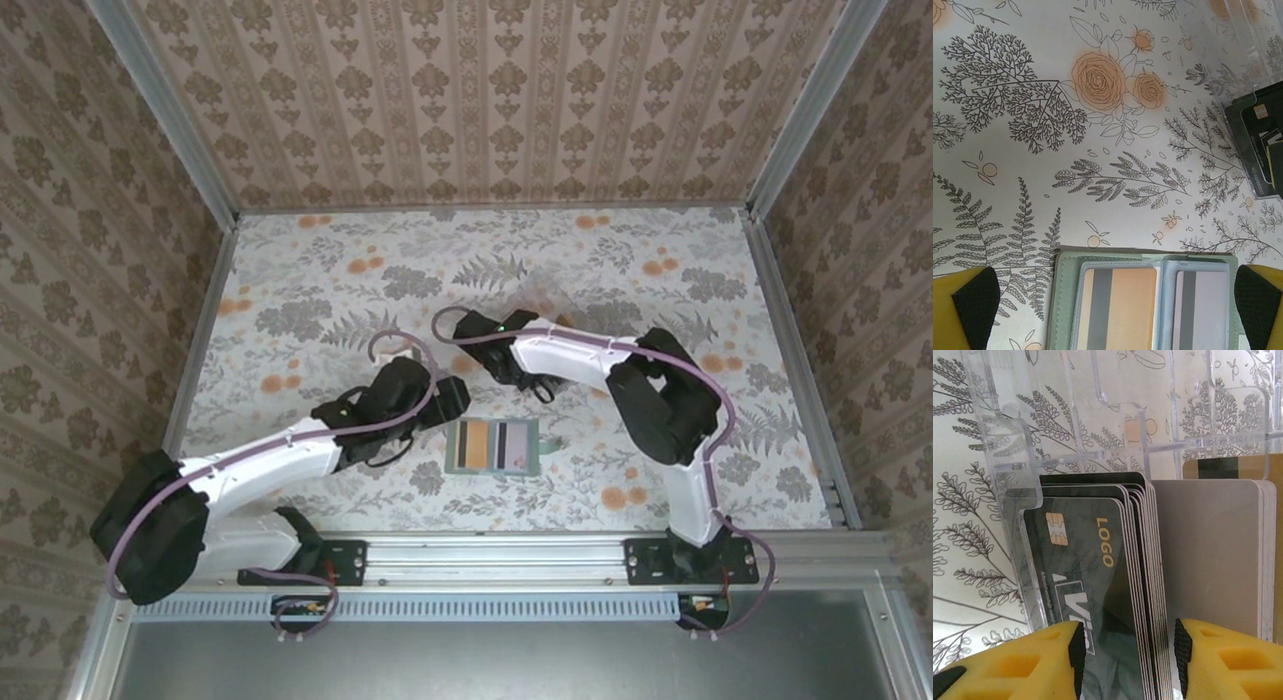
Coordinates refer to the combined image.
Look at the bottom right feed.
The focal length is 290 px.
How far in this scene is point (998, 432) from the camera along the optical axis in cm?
10.7

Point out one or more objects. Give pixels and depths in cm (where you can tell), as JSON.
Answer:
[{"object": "dark plastic credit cards", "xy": [1102, 568], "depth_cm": 8.6}, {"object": "clear plastic box", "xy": [1074, 423]}]

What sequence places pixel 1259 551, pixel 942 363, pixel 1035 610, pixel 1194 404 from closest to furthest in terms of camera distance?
1. pixel 1259 551
2. pixel 942 363
3. pixel 1035 610
4. pixel 1194 404

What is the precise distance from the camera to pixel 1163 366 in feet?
0.471

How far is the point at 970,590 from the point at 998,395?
7.3 centimetres

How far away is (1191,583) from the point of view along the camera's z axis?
9.2 cm

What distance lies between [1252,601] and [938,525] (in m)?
0.105

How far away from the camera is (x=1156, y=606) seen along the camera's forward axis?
8.6 centimetres

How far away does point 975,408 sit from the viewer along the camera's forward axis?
0.335 ft

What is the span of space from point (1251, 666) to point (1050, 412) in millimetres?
112

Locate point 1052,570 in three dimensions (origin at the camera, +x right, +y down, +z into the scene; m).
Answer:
(-0.020, 0.016, 0.103)

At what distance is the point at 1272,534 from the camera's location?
7.7 centimetres

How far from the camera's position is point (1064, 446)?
0.399 feet

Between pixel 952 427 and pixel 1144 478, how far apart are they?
7.0cm

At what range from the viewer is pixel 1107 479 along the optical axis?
0.273 feet

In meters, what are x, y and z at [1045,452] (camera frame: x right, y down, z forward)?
(-0.025, -0.030, 0.118)

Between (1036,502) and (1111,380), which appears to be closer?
(1036,502)
